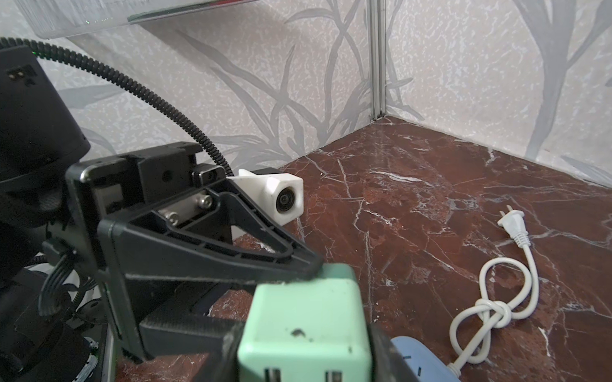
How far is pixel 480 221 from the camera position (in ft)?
1.294

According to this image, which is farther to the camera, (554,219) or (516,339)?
(554,219)

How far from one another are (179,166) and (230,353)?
0.092m

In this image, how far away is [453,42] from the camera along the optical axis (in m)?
0.545

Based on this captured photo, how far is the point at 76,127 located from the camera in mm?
159

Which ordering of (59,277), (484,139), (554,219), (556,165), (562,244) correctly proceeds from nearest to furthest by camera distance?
(59,277), (562,244), (554,219), (556,165), (484,139)

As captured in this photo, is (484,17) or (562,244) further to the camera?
(484,17)

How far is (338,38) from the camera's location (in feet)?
2.155

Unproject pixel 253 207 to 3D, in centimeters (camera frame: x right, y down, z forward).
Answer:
(-2.8, 0.8, 13.7)

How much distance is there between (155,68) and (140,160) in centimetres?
49.0

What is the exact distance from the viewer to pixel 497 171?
0.473m

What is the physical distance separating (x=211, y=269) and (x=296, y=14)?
0.631 meters

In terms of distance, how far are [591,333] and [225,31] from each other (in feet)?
2.246

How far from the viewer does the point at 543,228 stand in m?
0.367

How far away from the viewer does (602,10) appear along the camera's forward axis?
1.192ft

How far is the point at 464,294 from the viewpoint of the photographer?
0.317 m

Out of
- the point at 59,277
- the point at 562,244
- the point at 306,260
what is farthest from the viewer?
the point at 562,244

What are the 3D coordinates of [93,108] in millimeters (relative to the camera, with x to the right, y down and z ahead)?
(-403, -147, 481)

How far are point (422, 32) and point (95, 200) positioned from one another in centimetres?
69.0

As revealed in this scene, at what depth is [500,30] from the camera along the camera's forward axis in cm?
47.0

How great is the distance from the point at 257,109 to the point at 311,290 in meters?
0.592

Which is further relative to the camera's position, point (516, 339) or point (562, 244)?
point (562, 244)

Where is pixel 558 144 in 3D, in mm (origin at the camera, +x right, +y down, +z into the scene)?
(442, -78, 465)
